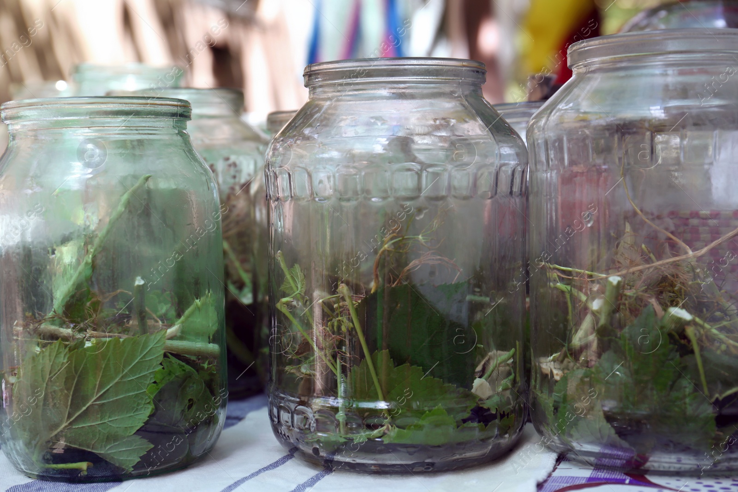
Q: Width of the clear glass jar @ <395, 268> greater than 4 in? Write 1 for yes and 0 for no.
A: 1
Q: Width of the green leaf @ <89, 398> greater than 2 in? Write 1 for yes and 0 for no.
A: 1
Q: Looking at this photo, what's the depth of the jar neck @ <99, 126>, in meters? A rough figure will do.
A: 0.62 m
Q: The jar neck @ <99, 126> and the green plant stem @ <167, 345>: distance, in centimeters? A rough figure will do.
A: 13 cm
